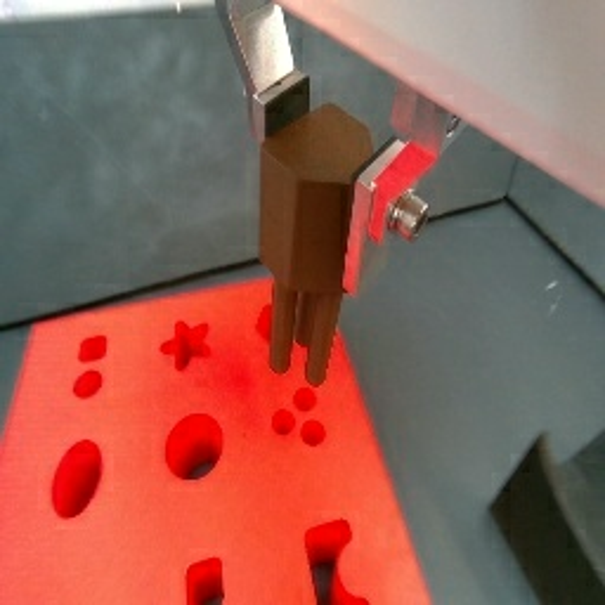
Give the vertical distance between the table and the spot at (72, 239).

Relative to the table, the height of the spot at (72, 239) is 41 millimetres.

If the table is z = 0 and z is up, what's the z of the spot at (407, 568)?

The spot at (407, 568) is 50 millimetres above the table.

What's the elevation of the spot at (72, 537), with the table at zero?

Relative to the table, the height of the spot at (72, 537) is 49 millimetres.

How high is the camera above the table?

The camera is 259 millimetres above the table.

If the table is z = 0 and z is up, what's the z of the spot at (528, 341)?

The spot at (528, 341) is 0 millimetres above the table.

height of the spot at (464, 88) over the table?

Relative to the table, the height of the spot at (464, 88) is 234 millimetres.

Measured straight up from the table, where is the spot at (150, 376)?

Measured up from the table, the spot at (150, 376) is at 49 millimetres.

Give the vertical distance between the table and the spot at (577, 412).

Measured up from the table, the spot at (577, 412) is at 0 millimetres.

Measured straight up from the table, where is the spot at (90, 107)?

Measured up from the table, the spot at (90, 107) is at 110 millimetres.

